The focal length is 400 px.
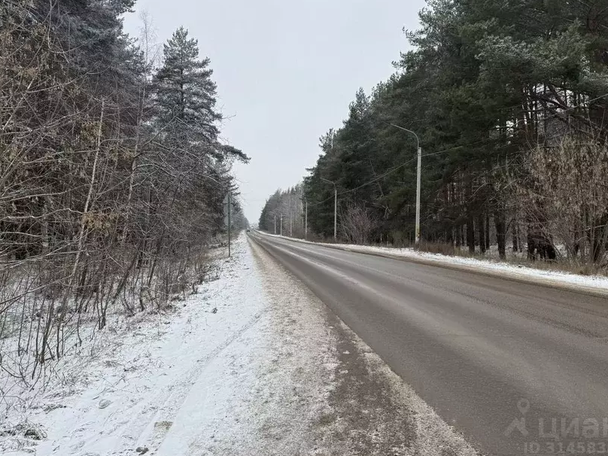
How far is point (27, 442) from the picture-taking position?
3452 millimetres

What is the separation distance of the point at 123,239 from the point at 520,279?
10473 mm

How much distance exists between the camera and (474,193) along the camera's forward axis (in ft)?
70.7

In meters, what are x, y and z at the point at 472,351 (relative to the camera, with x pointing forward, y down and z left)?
(5.04, 1.53, -2.11)

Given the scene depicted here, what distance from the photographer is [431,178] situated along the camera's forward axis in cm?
2527

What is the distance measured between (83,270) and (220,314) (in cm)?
250

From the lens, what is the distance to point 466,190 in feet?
78.4

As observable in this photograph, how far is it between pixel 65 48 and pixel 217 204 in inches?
475

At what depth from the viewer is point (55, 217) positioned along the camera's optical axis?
6.29 metres

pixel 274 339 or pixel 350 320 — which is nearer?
pixel 274 339

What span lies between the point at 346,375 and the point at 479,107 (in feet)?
53.0

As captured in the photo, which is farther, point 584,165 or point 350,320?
point 584,165

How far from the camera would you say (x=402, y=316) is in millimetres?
7100

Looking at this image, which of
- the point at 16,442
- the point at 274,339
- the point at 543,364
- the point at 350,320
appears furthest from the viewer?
the point at 350,320

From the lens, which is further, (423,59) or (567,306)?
(423,59)

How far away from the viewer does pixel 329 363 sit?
474 cm

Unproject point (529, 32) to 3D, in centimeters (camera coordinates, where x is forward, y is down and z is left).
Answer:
(1715, -862, -995)

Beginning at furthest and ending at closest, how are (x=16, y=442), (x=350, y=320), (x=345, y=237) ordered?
1. (x=345, y=237)
2. (x=350, y=320)
3. (x=16, y=442)

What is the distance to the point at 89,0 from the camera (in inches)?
500

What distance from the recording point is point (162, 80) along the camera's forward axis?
62.5ft

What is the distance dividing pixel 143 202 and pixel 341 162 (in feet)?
117

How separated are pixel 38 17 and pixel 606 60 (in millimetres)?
20120

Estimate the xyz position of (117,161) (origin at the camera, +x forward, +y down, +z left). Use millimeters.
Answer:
(6737, -1112, 3091)
